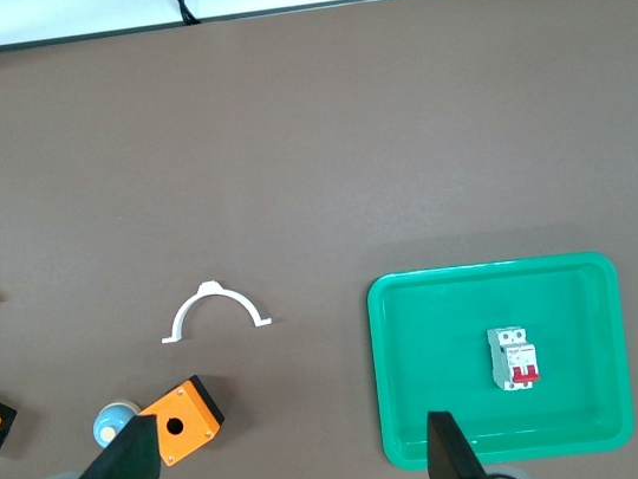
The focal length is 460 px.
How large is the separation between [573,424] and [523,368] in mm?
147

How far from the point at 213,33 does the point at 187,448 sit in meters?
0.563

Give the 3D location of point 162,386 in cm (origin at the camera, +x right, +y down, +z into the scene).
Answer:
(-22.0, 20.6, 63.6)

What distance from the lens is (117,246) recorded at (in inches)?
25.47

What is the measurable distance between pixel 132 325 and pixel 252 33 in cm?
44.5

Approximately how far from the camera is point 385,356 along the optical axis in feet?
1.984

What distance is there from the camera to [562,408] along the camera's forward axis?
24.25 inches

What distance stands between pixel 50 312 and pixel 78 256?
0.298 ft

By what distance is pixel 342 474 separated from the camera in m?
0.623

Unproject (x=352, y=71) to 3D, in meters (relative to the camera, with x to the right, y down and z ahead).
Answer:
(0.047, -0.234, 0.646)

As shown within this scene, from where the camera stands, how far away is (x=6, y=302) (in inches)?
25.55

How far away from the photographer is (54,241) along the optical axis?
0.650m

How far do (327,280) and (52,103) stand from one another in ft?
1.536

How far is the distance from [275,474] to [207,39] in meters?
0.620

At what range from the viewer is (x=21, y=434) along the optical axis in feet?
2.099

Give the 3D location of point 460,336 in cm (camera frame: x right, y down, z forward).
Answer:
(19.5, 13.4, 62.5)

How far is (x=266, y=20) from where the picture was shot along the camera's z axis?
2.143 ft

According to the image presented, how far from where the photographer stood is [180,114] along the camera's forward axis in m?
0.652
